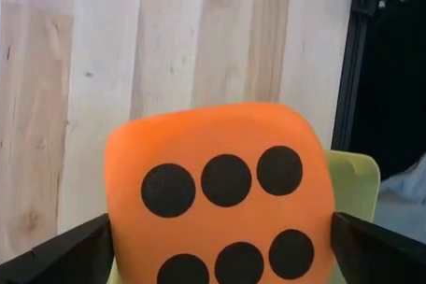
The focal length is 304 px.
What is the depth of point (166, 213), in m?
0.093
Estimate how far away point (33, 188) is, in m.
0.213
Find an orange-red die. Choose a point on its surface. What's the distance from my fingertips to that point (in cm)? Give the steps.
Where the fingertips would meet: at (226, 223), depth ≈ 11.0 cm
Orange-red die: at (219, 215), depth ≈ 9.6 cm
Forward = object depth − fingertip depth = 9.6 − 11.0 = -1.4 cm
Right of the fingertips ≈ -0.3 cm
Down from the fingertips ≈ -0.5 cm
Distance = √(forward² + right² + down²) = √((-1.4)² + (-0.3)² + (-0.5)²) = 1.5 cm
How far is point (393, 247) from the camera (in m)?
0.077
